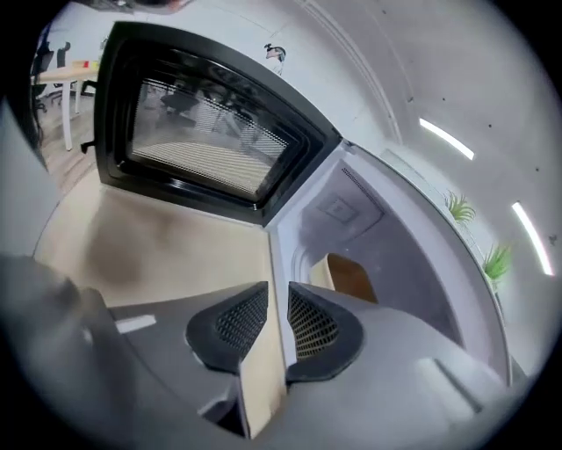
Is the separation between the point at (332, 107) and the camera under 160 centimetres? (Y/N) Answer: N
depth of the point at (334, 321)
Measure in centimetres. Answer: That's 5.4 centimetres.
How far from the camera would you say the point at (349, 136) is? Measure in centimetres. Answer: The point at (349, 136) sits about 293.7 centimetres away.
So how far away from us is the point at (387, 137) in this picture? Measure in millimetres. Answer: It's about 2964 millimetres away.
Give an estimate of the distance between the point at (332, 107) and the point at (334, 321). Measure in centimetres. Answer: Just about 372.0 centimetres.
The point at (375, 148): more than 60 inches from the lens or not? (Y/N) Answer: Y
